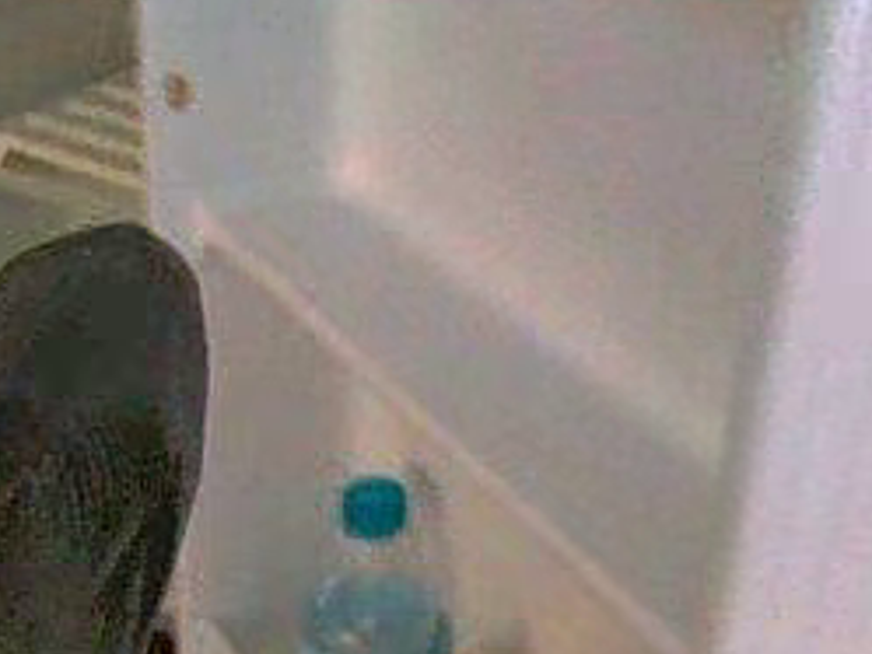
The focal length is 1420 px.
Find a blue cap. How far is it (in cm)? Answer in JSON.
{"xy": [372, 508], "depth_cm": 57.1}
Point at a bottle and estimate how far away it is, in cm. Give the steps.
Location: (372, 631)
Endpoints: (313, 596), (446, 638)
Apparent size = √((446 − 313)² + (638 − 596)²) = 139 px
True size ≈ 6.1 cm
Depth = focal length × true size / apparent size = 1420 × 6.1 / 139 = 62.3 cm
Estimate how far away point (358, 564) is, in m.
0.597
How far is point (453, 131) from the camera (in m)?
0.509
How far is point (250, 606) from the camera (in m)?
0.646
